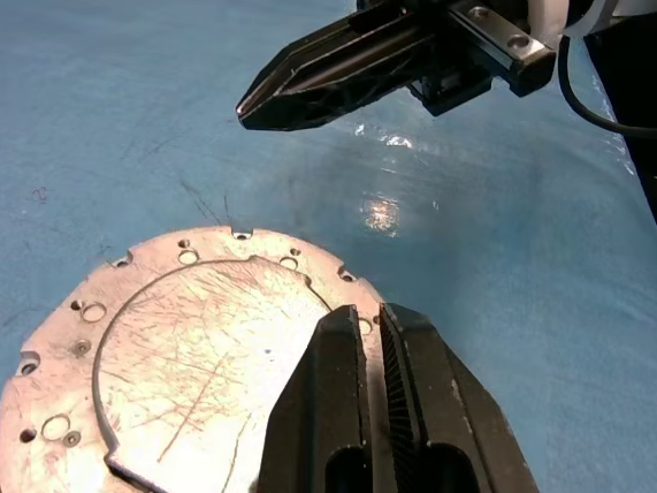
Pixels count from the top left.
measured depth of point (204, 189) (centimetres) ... 18.0
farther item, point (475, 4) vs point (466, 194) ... point (466, 194)
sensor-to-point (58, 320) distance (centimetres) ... 10.2
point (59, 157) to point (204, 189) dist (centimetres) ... 6.0
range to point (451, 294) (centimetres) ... 16.5
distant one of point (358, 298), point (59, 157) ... point (59, 157)
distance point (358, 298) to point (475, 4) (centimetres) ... 9.0
